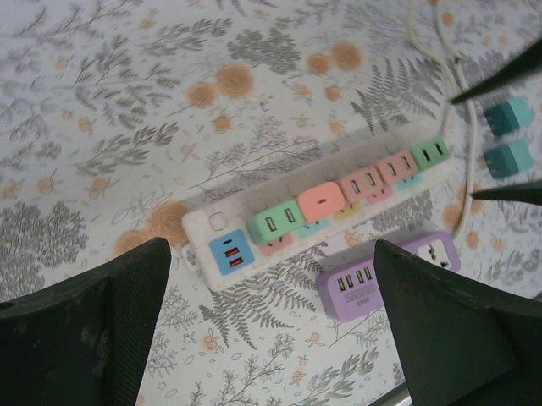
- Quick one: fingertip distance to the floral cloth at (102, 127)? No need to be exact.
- ~26 centimetres
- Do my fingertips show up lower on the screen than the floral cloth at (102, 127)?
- yes
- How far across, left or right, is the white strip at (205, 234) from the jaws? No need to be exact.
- 6 centimetres left
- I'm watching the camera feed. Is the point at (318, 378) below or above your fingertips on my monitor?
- below
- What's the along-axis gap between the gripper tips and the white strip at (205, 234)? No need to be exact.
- ~9 centimetres
